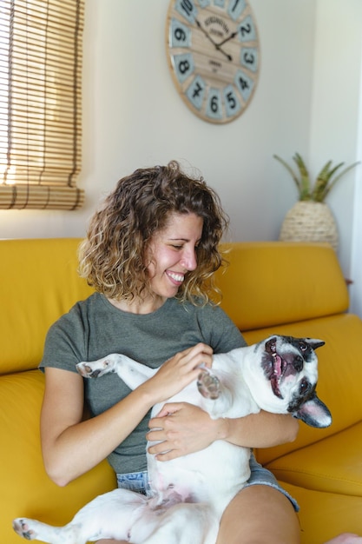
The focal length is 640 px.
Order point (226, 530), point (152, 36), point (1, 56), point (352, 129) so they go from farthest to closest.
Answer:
point (352, 129) > point (152, 36) > point (1, 56) > point (226, 530)

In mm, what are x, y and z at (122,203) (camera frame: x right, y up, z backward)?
(-139, 163, -1534)

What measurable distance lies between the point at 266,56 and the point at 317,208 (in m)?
0.82

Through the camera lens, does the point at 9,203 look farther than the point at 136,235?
Yes

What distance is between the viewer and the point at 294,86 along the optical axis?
350 cm

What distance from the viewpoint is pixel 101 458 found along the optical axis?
1350mm

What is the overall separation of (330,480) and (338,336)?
0.77m

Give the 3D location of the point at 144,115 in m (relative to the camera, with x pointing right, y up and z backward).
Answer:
(-0.15, 0.64, -2.61)

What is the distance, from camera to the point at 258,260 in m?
2.39

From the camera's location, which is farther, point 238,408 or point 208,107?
point 208,107

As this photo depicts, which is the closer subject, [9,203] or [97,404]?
[97,404]

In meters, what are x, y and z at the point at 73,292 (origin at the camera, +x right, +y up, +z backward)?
(-0.29, -0.06, -1.74)

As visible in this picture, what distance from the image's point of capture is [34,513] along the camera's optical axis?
1.39 metres

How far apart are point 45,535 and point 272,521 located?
17.8 inches

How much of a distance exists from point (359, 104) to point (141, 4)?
4.82ft

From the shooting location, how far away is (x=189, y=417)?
1.34 meters

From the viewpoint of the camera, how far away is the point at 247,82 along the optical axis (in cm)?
314

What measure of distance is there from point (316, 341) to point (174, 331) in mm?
349

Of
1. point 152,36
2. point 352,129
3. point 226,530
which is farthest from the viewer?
point 352,129

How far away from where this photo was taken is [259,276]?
2367 mm

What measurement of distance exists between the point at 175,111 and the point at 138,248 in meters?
1.43

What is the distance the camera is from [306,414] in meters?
1.39

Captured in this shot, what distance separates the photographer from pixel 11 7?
200cm
